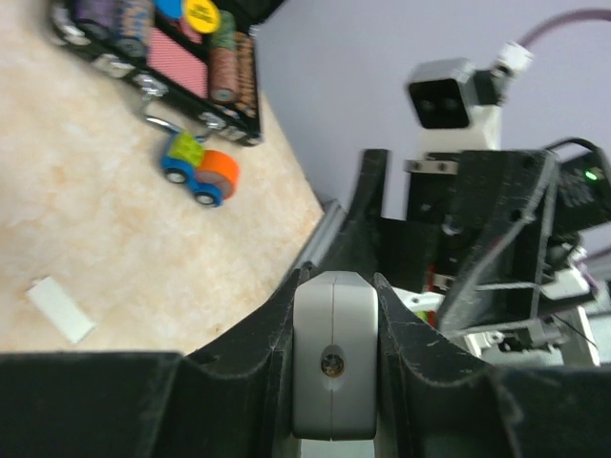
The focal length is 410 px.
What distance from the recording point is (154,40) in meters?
0.510

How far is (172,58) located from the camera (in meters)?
0.529

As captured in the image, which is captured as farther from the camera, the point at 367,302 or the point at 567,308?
the point at 567,308

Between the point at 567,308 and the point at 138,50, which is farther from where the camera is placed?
the point at 567,308

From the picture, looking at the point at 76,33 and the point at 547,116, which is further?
the point at 547,116

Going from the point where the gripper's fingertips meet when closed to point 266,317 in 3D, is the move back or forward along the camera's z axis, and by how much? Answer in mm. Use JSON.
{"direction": "back", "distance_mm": 49}

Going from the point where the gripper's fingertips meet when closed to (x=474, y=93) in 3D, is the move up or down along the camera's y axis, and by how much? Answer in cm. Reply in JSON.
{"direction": "up", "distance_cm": 10.7}

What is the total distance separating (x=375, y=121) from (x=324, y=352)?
0.727 metres

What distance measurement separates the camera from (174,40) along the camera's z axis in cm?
54.7

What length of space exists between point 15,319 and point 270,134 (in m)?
0.490

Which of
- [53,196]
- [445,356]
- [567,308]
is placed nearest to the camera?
[445,356]

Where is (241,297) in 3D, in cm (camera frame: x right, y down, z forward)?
(-8.5, 9.2, 56.2)

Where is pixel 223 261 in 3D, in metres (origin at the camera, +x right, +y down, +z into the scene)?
(-0.106, 0.043, 0.552)

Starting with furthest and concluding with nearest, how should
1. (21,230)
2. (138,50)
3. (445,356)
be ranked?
(138,50) > (21,230) > (445,356)

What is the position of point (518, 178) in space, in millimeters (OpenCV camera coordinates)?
(119, -28, 222)

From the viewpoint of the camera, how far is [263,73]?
0.792 metres

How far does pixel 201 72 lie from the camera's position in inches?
22.68

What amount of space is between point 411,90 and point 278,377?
24.7cm

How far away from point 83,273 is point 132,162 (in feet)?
0.451

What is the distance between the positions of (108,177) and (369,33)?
19.27 inches

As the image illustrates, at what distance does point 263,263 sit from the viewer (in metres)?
0.620

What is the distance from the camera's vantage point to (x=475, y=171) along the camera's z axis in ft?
0.829

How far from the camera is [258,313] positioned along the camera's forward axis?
103 millimetres

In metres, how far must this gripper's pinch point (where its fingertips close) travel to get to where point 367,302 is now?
0.056

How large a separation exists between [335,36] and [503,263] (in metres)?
0.603

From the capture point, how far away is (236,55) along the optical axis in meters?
0.620

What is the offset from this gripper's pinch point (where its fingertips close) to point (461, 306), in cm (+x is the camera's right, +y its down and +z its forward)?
(6.6, 1.9, 4.9)
